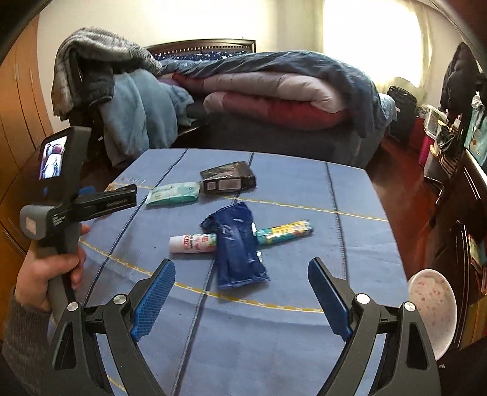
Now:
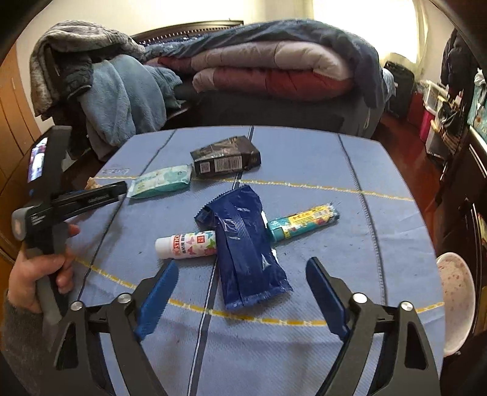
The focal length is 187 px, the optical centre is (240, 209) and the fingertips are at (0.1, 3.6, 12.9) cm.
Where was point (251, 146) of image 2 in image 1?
[249, 171]
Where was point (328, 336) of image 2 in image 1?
[296, 319]
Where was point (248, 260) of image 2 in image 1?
[238, 256]
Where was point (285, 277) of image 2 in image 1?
[264, 271]
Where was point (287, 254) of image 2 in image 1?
[269, 255]
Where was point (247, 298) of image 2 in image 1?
[235, 282]
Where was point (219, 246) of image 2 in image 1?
[218, 245]
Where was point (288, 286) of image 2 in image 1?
[266, 278]
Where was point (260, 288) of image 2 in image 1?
[246, 277]
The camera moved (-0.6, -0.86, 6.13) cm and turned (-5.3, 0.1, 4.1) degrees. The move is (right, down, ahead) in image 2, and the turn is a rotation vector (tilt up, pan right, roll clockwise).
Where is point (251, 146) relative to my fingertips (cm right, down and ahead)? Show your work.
Same point in image 1: (249, 171)
Lens distortion: small
With the camera's turn undone = (249, 171) rotated by (5.3, -0.1, -4.1) degrees = (245, 152)
Shift in x = 245 - 251 = -6 px, too small to triangulate
Depth: about 24.3 cm
Right of the camera: about 1.5 cm
Down from the camera: about -8.5 cm
Offset = (right, down, depth) - fingertips = (1.5, -8.5, 24.3) - (0.1, 3.6, 12.9) = (1.4, -12.1, 11.4) cm
Between the fingers? no
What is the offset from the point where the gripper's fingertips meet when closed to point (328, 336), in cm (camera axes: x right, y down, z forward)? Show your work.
Same point in image 1: (296, 319)
Lens distortion: too large to triangulate
Depth: about 11.4 cm
Right of the camera: about 7.2 cm
Down from the camera: about 10.4 cm
Offset = (right, down, depth) - fingertips = (7.2, 10.4, 11.4) - (0.1, 3.6, 12.9) = (7.1, 6.8, -1.5) cm
Between the fingers? no
